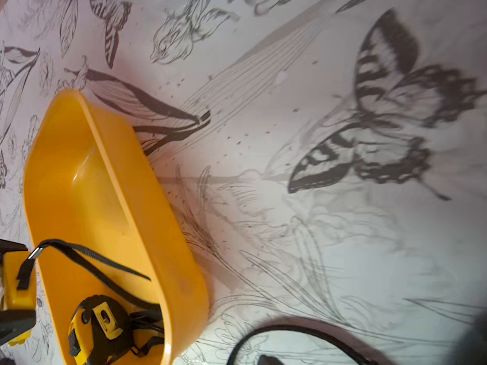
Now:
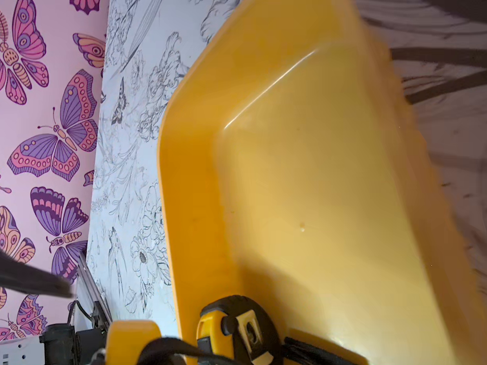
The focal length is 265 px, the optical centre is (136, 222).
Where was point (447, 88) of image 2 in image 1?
[157, 145]
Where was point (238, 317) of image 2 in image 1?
[94, 309]
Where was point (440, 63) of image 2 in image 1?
[153, 133]
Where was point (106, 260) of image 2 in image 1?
hidden
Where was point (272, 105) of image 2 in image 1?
[96, 161]
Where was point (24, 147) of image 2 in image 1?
out of view
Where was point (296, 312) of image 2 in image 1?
[133, 294]
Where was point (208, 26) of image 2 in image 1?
hidden
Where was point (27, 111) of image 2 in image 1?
out of view
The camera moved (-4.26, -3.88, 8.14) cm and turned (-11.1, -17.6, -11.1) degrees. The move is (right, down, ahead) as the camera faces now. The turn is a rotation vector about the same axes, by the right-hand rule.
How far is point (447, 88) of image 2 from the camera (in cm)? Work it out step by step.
Same point in image 1: (157, 145)
Lens distortion: small, but non-square pixels can throw off triangulation
Depth by eye ≈ 12.7 cm
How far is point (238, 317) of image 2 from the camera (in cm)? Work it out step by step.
Same point in image 1: (94, 309)
Lens distortion: small, but non-square pixels can throw off triangulation
Depth by eye ≈ 19.2 cm
